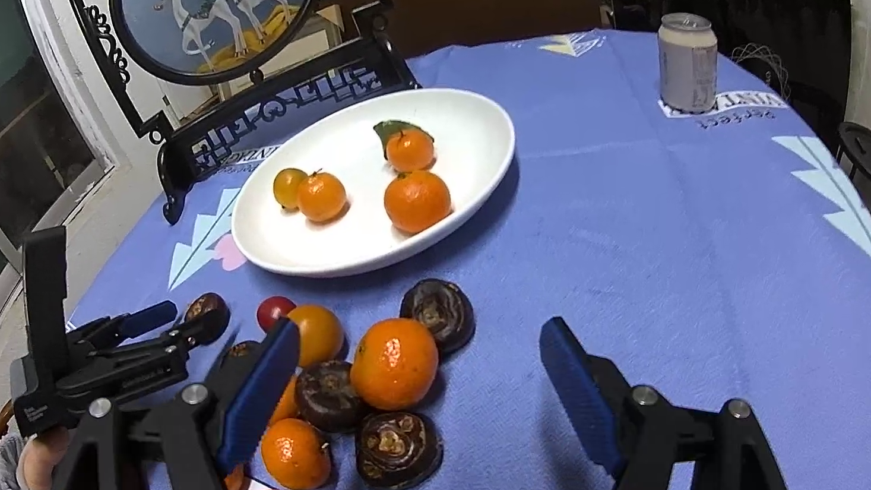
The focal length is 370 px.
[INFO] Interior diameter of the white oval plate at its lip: 10 inches
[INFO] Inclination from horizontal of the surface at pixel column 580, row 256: 0°
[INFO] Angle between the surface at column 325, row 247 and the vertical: 88°
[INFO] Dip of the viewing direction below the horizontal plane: 44°
